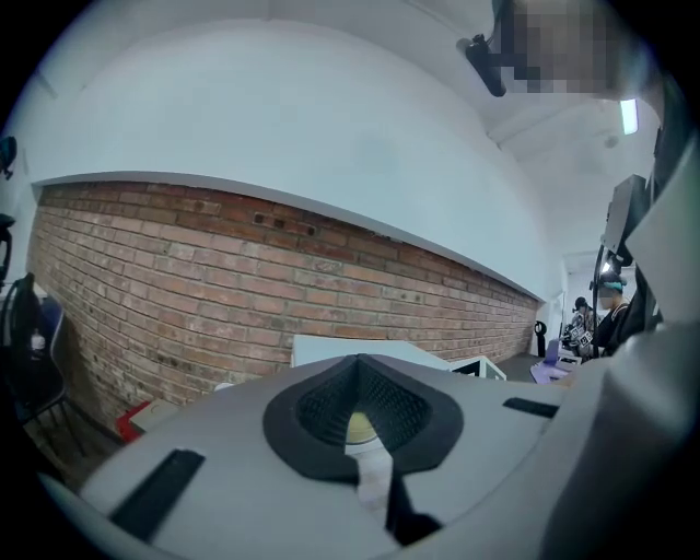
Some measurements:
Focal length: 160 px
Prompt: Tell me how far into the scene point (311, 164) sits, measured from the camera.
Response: 0.465m

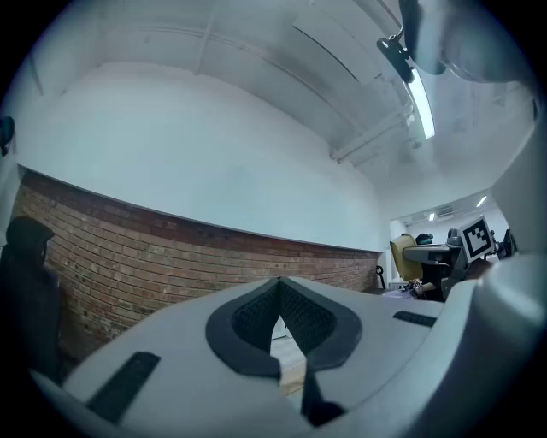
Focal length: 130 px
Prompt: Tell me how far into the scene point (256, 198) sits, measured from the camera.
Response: 0.993m

